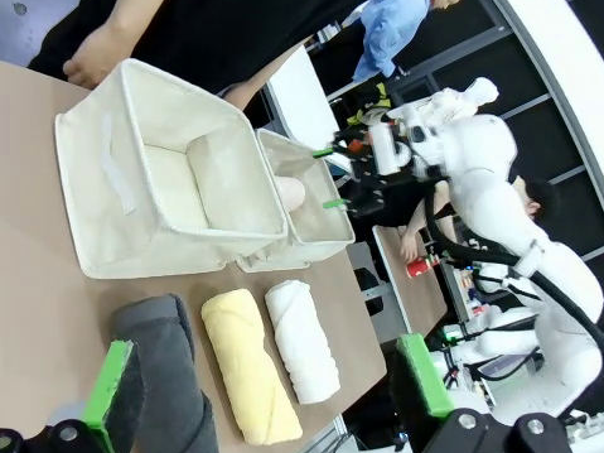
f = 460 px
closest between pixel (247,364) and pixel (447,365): Pixel (247,364).
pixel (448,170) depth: 0.727 meters.
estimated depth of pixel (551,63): 4.265 meters.
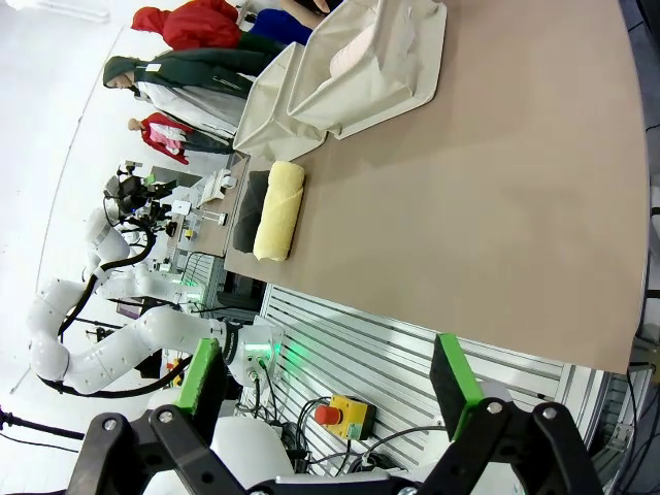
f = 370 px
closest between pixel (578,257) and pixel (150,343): Pixel (578,257).
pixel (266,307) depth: 1.194 meters.
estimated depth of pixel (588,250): 0.283 meters.
